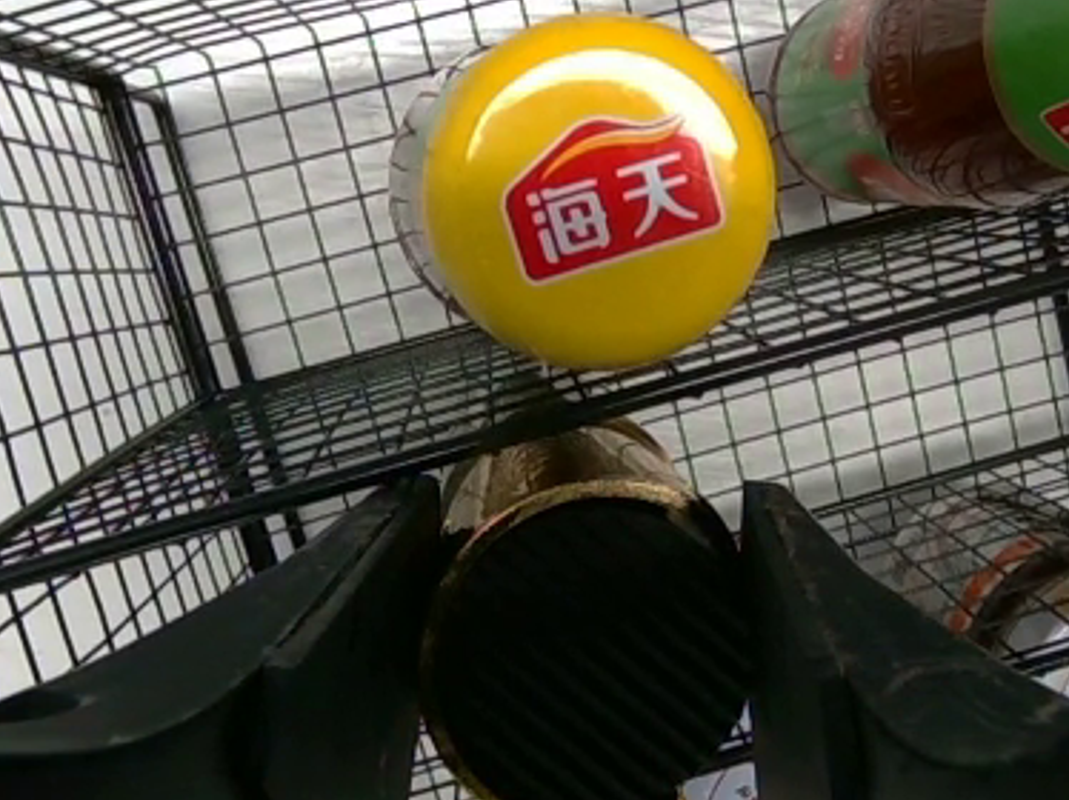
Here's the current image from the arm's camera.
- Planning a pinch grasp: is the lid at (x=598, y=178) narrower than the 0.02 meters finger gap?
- No
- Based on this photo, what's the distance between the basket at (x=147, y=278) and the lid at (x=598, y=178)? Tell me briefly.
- The distance is about 0.234 meters.
